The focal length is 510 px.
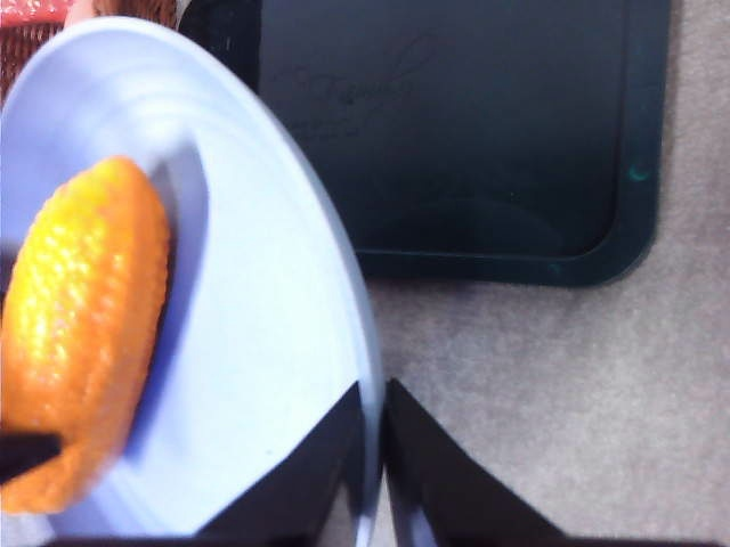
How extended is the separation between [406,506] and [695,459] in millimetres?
122

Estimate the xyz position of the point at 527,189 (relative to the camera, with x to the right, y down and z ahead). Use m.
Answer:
(0.058, -0.031, 0.194)

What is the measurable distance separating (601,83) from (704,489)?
0.138m

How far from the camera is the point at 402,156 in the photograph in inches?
8.90

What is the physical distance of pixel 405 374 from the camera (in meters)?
0.220

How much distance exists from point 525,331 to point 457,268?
0.035 meters

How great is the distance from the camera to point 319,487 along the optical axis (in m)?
0.076

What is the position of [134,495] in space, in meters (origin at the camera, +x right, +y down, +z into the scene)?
(-0.082, 0.076, 0.177)

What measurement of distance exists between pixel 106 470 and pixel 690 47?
24.3cm

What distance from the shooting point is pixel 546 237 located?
18.8cm

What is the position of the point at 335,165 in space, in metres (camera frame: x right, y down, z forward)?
(-0.018, -0.051, 0.247)

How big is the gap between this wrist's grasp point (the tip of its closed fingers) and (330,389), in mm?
14

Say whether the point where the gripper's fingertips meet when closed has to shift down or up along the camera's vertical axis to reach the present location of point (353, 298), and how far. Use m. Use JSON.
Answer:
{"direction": "up", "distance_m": 0.025}

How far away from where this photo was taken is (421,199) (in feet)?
0.719

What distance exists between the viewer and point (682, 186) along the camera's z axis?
169 mm

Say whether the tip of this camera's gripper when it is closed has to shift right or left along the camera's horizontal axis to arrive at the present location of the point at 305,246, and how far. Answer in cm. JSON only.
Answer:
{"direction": "left", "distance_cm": 1.8}

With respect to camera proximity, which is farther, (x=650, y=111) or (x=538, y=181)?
(x=538, y=181)

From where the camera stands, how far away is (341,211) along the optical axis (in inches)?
9.55

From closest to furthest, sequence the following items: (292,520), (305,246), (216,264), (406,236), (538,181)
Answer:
(292,520) → (305,246) → (216,264) → (538,181) → (406,236)

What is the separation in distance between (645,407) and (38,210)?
22.0 centimetres

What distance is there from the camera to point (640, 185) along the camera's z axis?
17.1 centimetres

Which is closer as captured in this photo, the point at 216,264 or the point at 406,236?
the point at 216,264

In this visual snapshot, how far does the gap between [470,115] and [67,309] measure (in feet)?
0.525

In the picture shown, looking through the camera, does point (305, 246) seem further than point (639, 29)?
No

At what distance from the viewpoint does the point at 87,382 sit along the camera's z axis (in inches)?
6.05

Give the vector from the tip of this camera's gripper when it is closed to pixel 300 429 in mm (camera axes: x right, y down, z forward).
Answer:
(-21, 13, 15)

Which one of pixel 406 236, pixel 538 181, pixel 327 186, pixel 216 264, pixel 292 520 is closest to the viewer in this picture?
pixel 292 520
